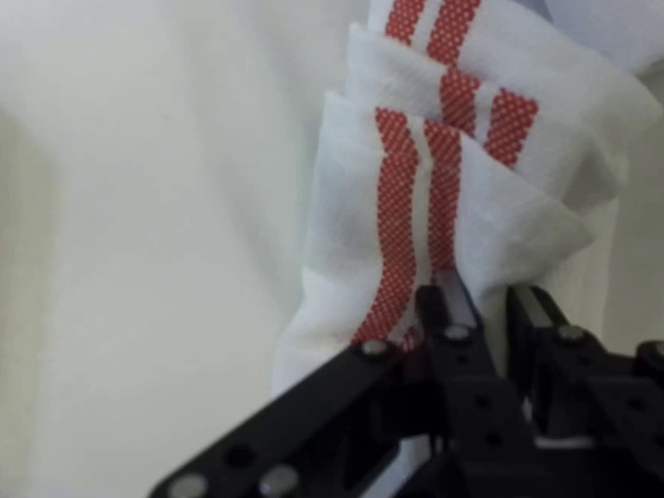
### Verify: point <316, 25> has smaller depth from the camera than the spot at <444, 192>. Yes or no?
No

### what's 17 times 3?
it's 51

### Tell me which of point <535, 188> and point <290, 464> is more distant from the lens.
Point <535, 188>

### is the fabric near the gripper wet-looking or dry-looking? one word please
dry

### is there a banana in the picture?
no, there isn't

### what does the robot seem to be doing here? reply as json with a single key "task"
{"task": "grasping or handling a cloth"}

